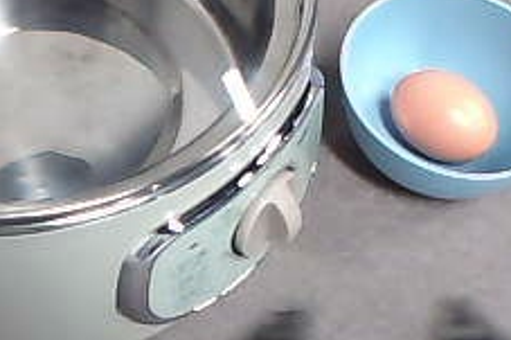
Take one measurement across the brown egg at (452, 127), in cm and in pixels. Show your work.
Physical span ≈ 5.4 cm
Edge pixels: (412, 74), (476, 159)
Span in pixels = √((476 - 412)² + (159 - 74)²) = 106 px
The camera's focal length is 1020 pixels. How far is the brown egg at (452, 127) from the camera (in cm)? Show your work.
Distance from the camera = focal length · physical span / span in pixels = 1020 · 5.4 / 106 = 52.0 cm
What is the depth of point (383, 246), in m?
0.503
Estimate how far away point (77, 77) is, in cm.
48.1
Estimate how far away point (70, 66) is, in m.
0.482
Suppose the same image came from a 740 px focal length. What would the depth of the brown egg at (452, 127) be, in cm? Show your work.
Distance from the camera = focal length · physical span / span in pixels = 740 · 5.4 / 106 = 37.7 cm
